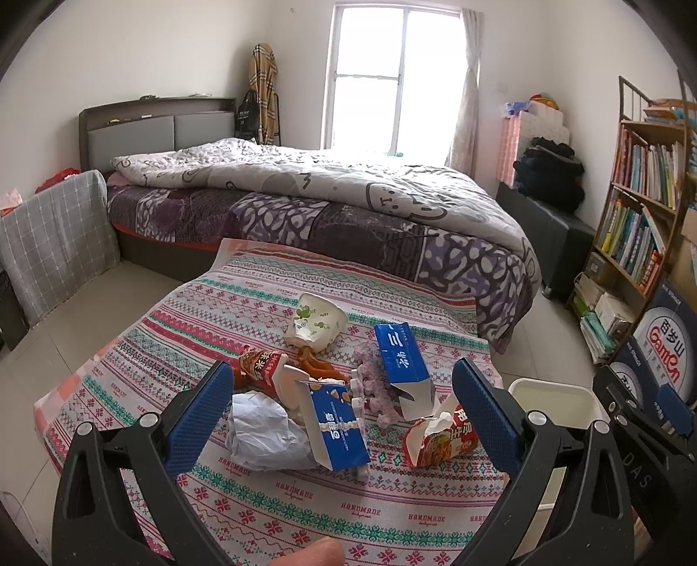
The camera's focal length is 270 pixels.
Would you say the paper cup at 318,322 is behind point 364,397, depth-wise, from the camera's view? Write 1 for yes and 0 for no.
1
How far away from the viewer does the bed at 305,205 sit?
roughly 68.7 centimeters
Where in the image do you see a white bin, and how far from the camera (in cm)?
553,405, 33.1 centimeters
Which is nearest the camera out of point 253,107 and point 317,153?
point 317,153
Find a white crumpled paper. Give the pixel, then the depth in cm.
262,431, 21.9 centimeters
